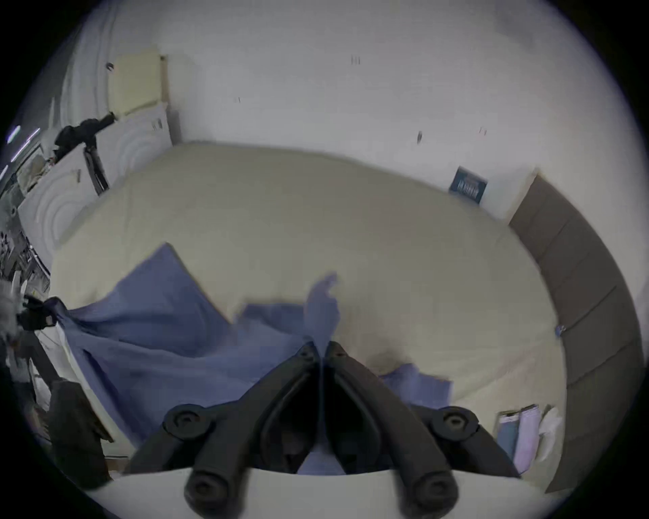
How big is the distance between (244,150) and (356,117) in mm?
542

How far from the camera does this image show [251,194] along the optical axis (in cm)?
48.8

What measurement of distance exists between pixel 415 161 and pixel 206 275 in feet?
2.929

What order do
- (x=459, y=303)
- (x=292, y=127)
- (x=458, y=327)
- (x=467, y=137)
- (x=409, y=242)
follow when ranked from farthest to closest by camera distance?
1. (x=292, y=127)
2. (x=467, y=137)
3. (x=409, y=242)
4. (x=459, y=303)
5. (x=458, y=327)

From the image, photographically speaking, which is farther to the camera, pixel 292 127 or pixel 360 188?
pixel 292 127

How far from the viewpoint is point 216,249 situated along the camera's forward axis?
0.340 meters

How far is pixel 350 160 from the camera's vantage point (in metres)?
0.786

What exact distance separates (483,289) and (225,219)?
2.028ft

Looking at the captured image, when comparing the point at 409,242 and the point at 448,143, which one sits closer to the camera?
the point at 409,242

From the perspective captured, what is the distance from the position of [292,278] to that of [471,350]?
1.136 ft

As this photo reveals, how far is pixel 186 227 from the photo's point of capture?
1.210 ft

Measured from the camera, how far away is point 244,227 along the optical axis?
0.390 metres

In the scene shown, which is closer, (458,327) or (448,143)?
(458,327)

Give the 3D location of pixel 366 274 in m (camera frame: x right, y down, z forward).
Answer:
(0.077, 0.026, 0.345)

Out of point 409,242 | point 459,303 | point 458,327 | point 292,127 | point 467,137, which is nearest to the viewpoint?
point 458,327

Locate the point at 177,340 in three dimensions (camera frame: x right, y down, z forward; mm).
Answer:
(-211, 115, 206)

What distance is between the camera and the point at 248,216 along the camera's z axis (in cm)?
41.8

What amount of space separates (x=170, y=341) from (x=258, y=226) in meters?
0.283

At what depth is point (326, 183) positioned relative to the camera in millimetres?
576

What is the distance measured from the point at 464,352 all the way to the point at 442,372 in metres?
0.062

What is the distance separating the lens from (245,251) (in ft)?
1.134

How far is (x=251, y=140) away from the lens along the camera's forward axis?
0.895 meters

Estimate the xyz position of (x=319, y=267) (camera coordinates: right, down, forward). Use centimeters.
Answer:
(-0.9, 1.3, 34.4)
